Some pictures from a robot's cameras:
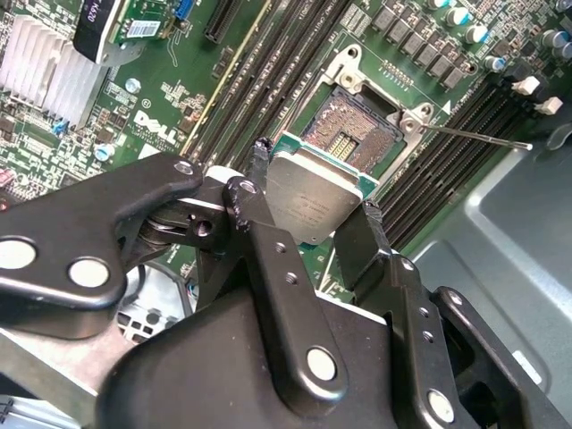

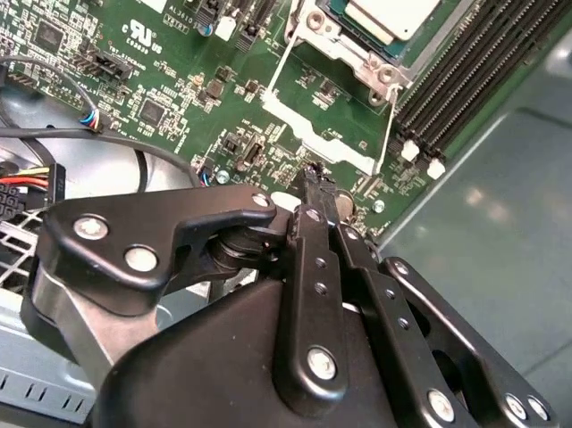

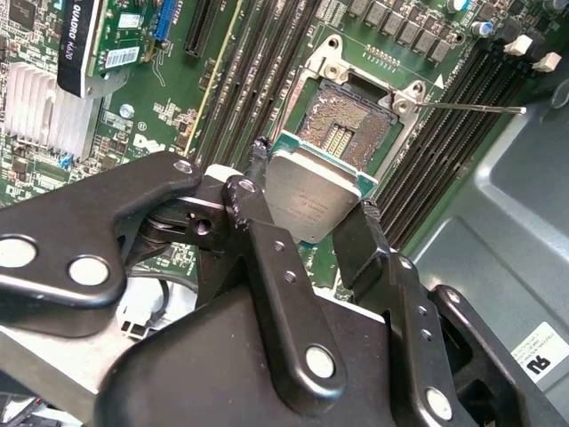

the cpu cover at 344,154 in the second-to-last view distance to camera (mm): 211
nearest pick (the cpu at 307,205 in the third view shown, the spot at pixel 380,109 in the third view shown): cpu at 307,205 in the third view shown
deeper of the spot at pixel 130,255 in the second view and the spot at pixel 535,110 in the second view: spot at pixel 535,110 in the second view
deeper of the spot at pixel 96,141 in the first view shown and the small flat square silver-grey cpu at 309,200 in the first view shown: spot at pixel 96,141 in the first view shown
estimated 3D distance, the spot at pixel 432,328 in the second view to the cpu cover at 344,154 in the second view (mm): 127
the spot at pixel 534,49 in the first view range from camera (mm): 194
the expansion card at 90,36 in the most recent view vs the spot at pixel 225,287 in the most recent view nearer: spot at pixel 225,287 in the most recent view
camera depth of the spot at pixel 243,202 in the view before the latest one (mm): 109
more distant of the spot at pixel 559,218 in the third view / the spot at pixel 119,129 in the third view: spot at pixel 119,129 in the third view
